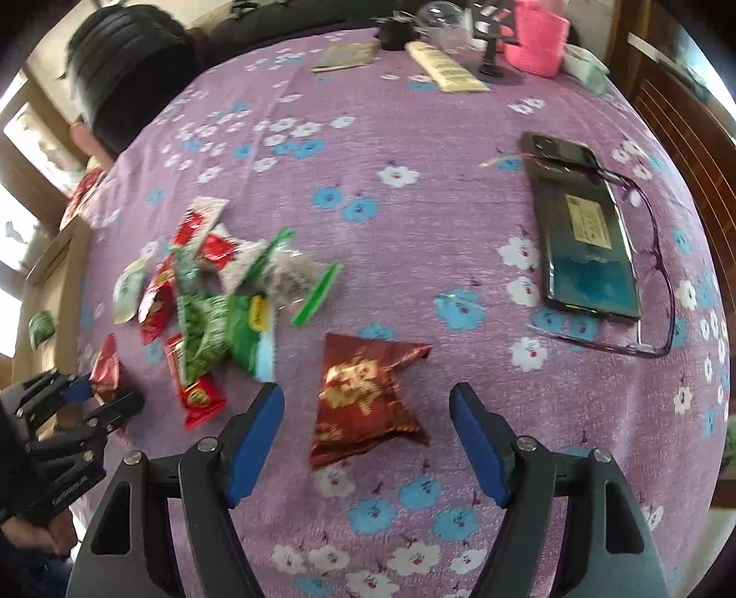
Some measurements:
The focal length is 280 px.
distance from camera to point column 595, row 191?
Answer:
14.4 cm
How far does the camera sit from point column 356, row 273?
Answer:
15.9 cm
Checking: how far is point column 221, row 155 from my camera right now?
Answer:
23.2 cm
depth from camera for point column 502, row 448
Answer:
6.9 cm
Check the photo: how much farther is point column 260, row 221 than point column 249, row 398?
Answer:
4.5 cm
Please tell me the depth of point column 564, row 219 as seen from the camera.
Answer:
14.2 cm
How far is point column 221, row 155 away from point column 249, row 398?
Answer:
24.3 cm
